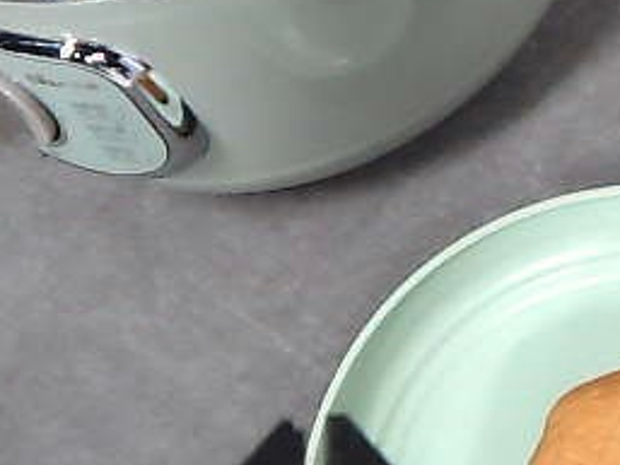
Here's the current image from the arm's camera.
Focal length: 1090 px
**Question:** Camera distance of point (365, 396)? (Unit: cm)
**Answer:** 34.4 centimetres

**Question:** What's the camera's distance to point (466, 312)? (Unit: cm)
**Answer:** 35.0 centimetres

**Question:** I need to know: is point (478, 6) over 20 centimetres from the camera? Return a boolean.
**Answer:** true

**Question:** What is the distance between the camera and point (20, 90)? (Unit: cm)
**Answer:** 34.0 centimetres

